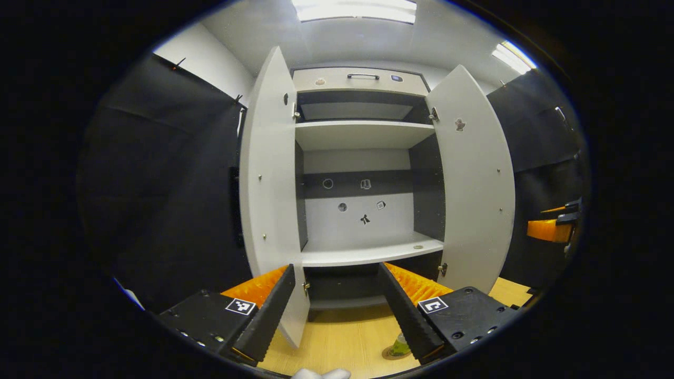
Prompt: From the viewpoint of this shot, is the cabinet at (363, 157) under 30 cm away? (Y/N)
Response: N.

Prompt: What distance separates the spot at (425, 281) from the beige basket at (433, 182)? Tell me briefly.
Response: There isn't a beige basket in this view.

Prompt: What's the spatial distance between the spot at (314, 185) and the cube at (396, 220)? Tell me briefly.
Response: I can't see the cube here.

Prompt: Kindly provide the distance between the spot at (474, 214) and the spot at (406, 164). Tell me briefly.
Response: The distance separating the spot at (474, 214) and the spot at (406, 164) is roughly 44.6 cm.

